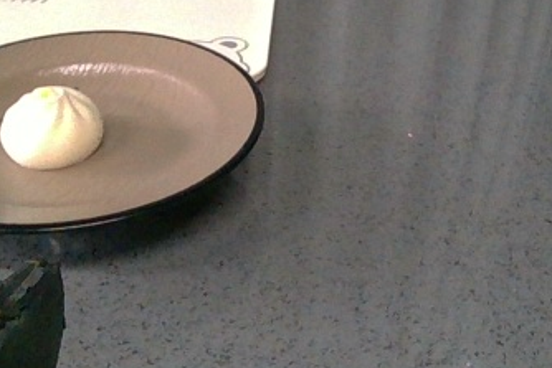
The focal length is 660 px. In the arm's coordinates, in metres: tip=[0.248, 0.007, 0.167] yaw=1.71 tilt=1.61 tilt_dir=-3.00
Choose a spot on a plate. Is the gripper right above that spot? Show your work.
Plate: at (180, 106)
Where the gripper would land: below the image
Error right in the image ≈ -0.065 m
Error up in the image ≈ 0.313 m
Image right, in the arm's axes = (cos(yaw), sin(yaw)) = (cos(1.71), sin(1.71)) = (-0.139, 0.990)
Image up, in the arm's axes = (-sin(yaw), cos(yaw)) = (-0.990, -0.139)
Move = error right × image right + error up × image up = -0.065 × (-0.139, 0.990) + 0.313 × (-0.990, -0.139) = (-0.301, -0.108) m
Goal = tip + move = (0.248, 0.007) + (-0.301, -0.108) = (-0.053, -0.101) m
Distance to move = √((-0.301)² + (-0.108)²) = 0.320 m
Lined up (within 0.02 m)? 0.320 ≥ 0.02, so no
